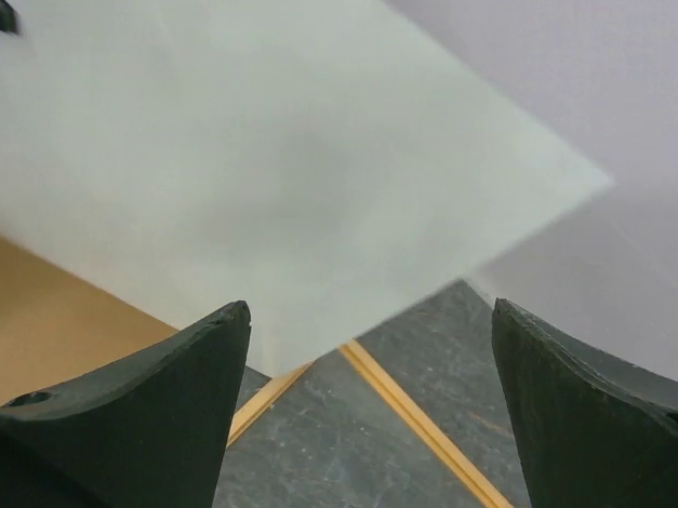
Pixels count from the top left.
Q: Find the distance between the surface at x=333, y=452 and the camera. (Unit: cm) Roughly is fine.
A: 55
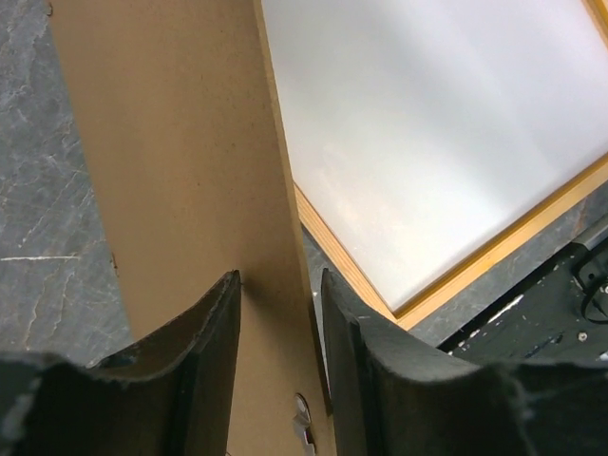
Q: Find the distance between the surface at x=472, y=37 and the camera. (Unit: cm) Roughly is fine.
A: 37
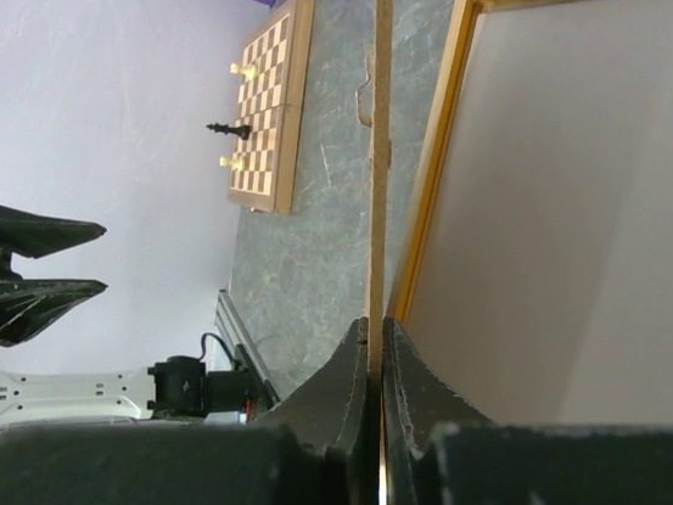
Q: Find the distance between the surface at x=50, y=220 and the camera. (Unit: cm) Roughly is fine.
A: 41
